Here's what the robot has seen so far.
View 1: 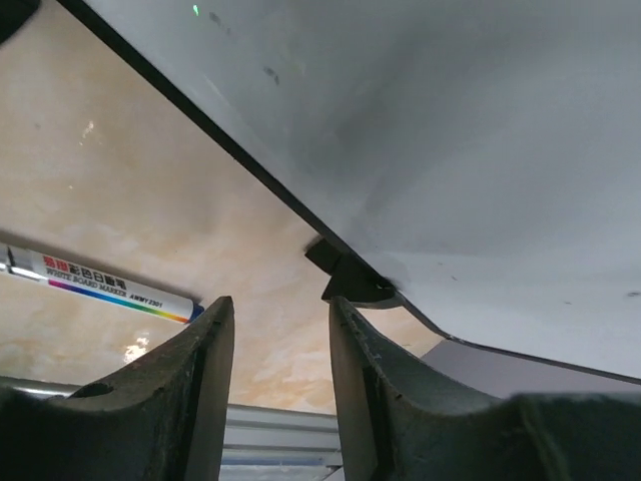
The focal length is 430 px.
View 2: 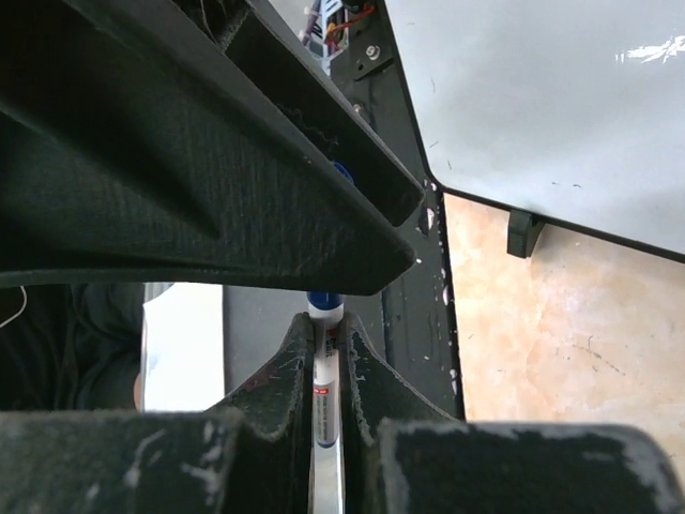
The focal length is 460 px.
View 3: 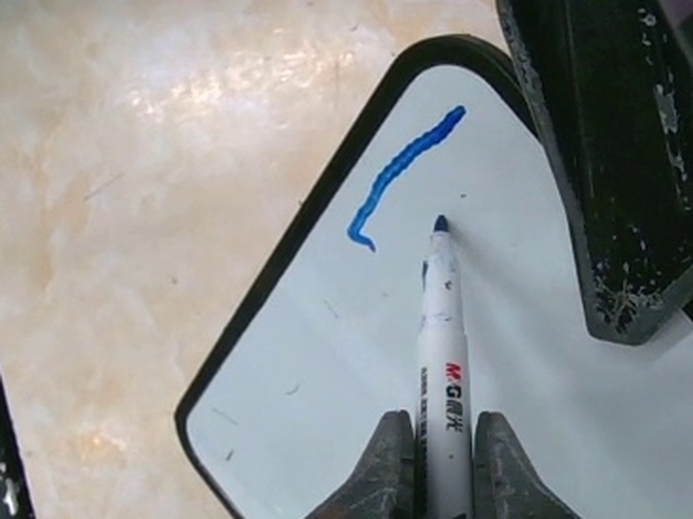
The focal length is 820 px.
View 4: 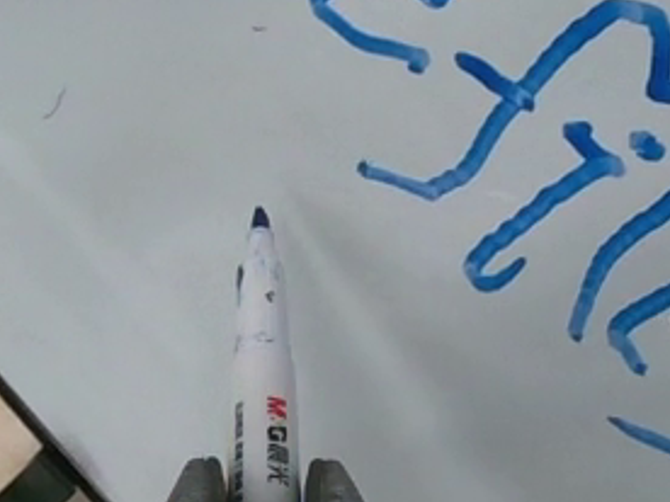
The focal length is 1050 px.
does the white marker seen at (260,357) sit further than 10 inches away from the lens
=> No
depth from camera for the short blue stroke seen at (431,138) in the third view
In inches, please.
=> 7.1
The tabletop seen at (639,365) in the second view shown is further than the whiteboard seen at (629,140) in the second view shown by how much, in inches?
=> 1.9
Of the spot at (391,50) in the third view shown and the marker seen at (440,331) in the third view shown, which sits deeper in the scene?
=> spot at (391,50) in the third view shown
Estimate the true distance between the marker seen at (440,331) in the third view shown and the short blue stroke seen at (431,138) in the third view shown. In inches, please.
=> 1.9
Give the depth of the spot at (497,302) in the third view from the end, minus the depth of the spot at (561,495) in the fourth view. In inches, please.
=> 5.5
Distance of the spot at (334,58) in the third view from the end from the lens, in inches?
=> 19.3
